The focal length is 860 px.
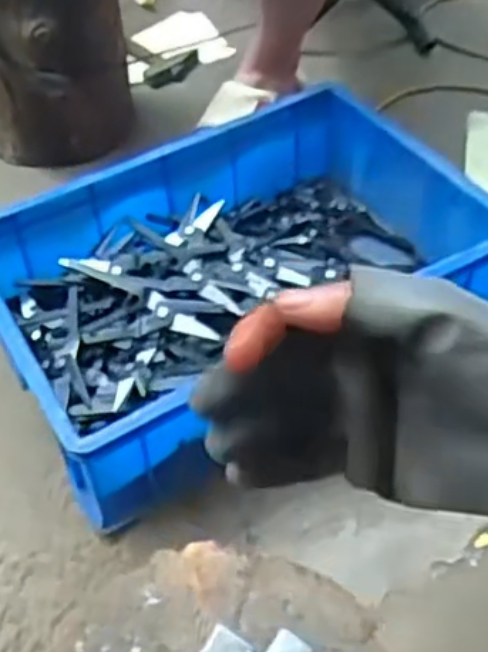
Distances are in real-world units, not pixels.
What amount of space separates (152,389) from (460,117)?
29.22 inches

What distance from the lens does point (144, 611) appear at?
1.617ft

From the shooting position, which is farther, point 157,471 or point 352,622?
point 157,471

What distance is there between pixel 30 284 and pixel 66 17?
0.35 meters

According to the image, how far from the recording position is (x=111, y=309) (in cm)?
95.7

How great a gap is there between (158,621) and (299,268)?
0.60 meters

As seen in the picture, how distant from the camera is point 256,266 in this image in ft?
3.33

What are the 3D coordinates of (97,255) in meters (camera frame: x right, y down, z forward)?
(-0.175, -0.084, 1.020)

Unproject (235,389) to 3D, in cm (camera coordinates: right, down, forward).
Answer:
(-0.3, 2.1, 29.7)

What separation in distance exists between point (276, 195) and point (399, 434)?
840 mm

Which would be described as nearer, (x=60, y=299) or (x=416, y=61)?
(x=60, y=299)

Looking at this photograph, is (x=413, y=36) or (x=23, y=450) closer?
(x=23, y=450)

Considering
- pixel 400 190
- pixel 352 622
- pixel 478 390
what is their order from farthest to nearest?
pixel 400 190 → pixel 352 622 → pixel 478 390

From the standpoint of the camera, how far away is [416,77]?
1.42 m

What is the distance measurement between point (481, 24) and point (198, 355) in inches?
34.25

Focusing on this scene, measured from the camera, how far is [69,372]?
916 millimetres

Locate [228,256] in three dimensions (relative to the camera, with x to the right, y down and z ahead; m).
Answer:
(-0.019, -0.081, 1.014)

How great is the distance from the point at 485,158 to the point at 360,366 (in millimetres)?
1014

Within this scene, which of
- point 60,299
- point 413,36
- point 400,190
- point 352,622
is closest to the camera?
point 352,622

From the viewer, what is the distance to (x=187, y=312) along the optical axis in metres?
0.94

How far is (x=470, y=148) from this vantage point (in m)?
1.27

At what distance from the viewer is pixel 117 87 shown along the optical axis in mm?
1181

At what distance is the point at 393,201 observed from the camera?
43.97 inches
